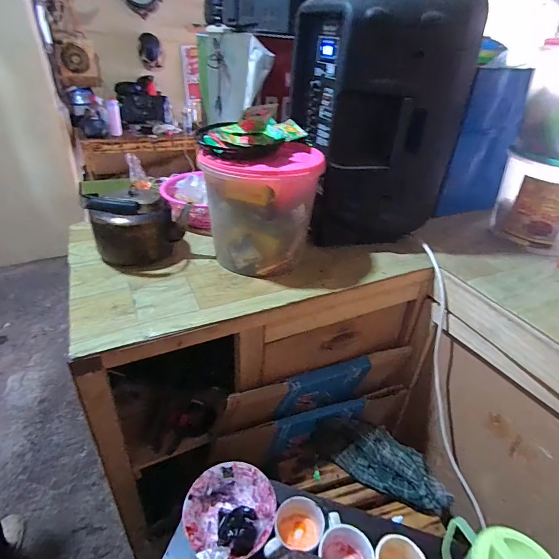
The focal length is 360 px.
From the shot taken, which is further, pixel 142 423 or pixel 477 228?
pixel 477 228

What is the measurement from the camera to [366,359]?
91.4cm

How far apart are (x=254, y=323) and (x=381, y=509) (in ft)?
1.71

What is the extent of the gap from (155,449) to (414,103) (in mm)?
917

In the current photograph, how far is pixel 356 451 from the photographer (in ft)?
2.92

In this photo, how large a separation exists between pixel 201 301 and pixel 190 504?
1.181ft

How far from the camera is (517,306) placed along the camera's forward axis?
75.4 centimetres

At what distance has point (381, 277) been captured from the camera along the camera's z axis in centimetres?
82.0

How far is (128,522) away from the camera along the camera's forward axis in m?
0.81

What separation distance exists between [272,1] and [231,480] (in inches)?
56.81

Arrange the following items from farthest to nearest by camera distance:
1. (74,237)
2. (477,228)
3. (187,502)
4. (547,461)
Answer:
(477,228)
(74,237)
(547,461)
(187,502)

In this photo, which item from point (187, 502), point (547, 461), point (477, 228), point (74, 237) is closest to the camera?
point (187, 502)

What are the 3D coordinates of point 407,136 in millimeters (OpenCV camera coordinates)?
(275, -308, 770)

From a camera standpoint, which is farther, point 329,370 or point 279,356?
point 329,370

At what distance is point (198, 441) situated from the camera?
0.83m

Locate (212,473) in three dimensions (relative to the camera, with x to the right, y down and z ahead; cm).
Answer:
(-12.6, 36.6, 69.3)

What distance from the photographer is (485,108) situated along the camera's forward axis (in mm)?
1106

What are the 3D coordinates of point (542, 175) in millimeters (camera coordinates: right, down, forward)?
(655, -261, 899)

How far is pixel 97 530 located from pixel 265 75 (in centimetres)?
166.3

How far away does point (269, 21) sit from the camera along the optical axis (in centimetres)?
127.1

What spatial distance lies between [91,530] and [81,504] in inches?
8.66

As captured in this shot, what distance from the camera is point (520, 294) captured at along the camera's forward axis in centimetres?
79.6
